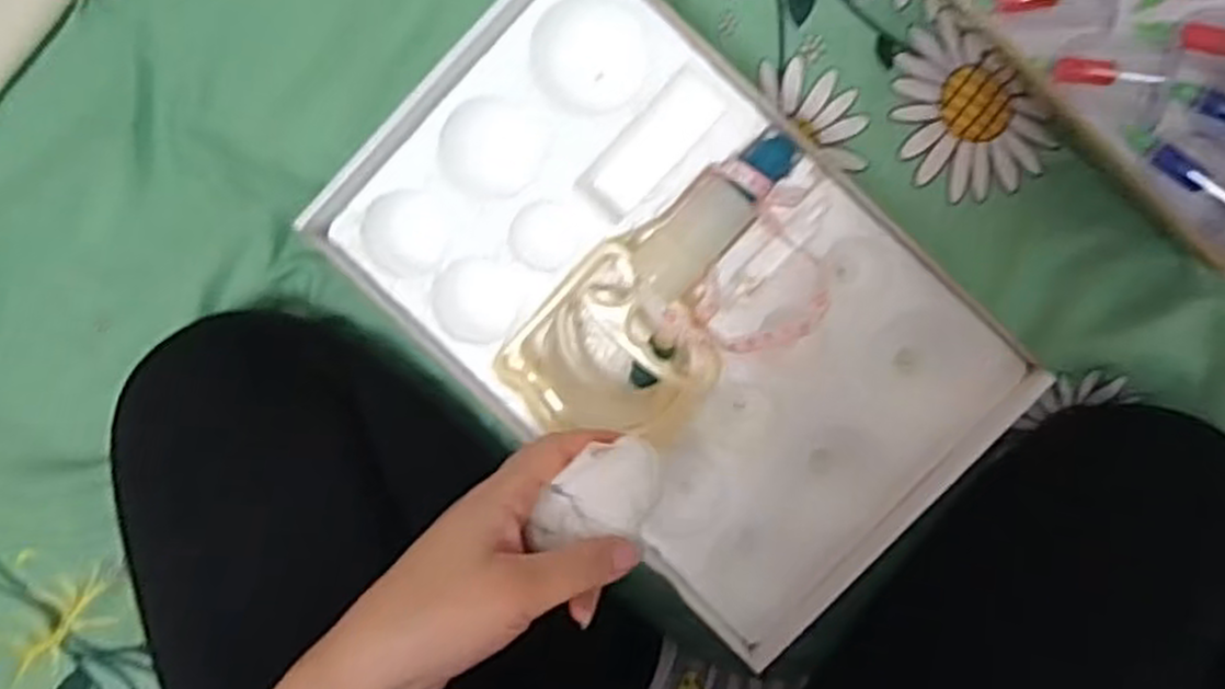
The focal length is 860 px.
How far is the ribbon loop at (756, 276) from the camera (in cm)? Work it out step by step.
Endpoints: (805, 243), (715, 345)
Real size ≈ 7.3 cm
Size in pixels = √((805 - 715)² + (345 - 243)²) = 136 px
Depth = focal length × real size / size in pixels = 860 × 7.3 / 136 = 46.2 cm
